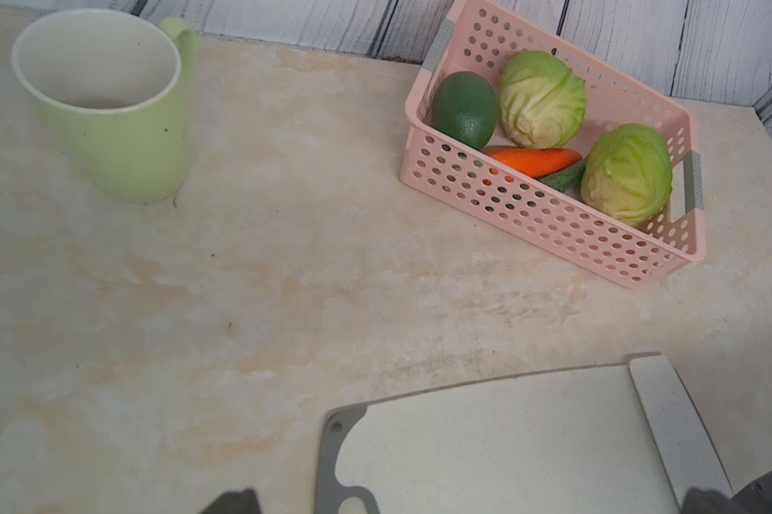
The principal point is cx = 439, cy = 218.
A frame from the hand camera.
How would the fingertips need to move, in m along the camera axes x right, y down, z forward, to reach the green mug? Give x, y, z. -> [-0.228, -0.156, 0.197]
